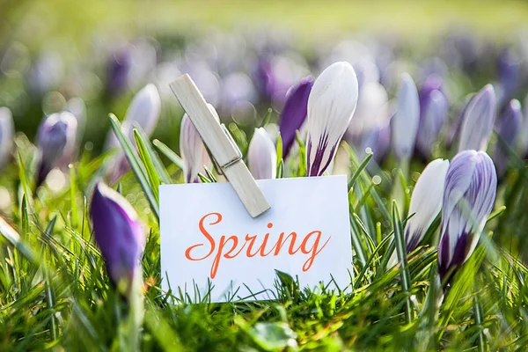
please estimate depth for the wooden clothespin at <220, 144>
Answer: 41.6 cm.
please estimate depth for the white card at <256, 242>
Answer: 42.2 cm.
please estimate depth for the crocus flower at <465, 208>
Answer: 39.5 cm.
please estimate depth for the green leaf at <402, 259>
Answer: 40.5 cm.
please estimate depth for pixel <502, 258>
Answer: 44.3 cm.
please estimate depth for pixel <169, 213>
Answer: 42.0 cm.
